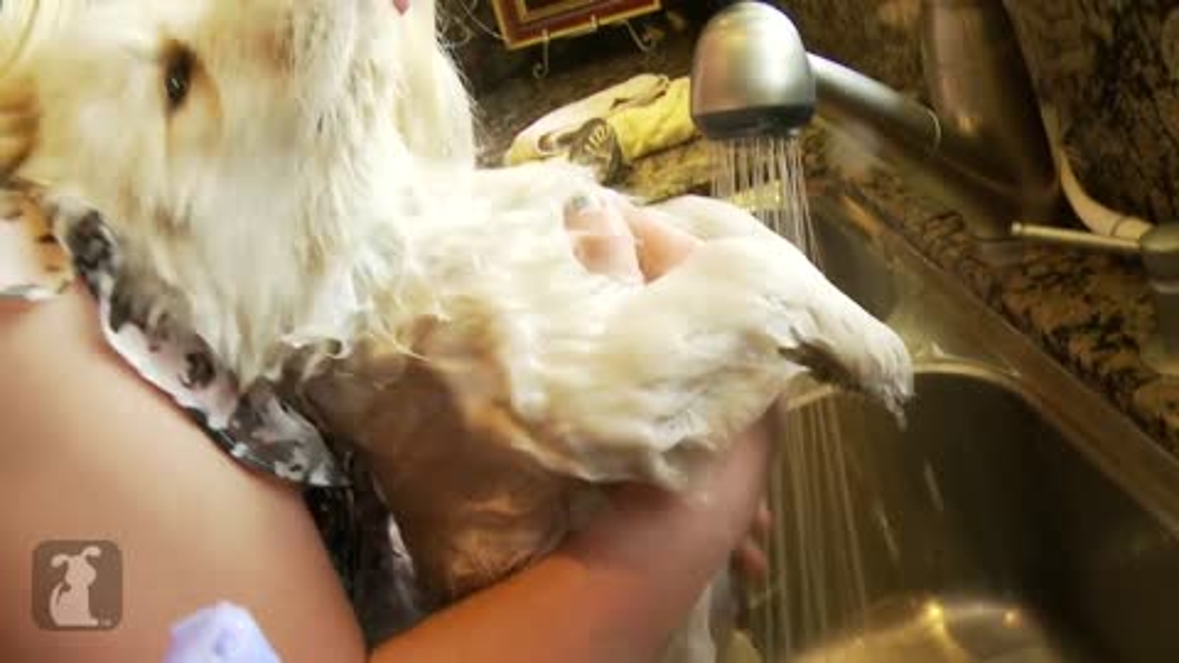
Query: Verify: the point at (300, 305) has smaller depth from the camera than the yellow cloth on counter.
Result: Yes.
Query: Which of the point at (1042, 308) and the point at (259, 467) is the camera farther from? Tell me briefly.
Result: The point at (1042, 308) is the more distant one.
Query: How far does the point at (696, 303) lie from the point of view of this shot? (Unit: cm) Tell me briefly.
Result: Estimated at 99 cm.
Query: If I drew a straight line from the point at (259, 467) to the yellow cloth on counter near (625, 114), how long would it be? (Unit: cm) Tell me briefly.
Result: ~106 cm
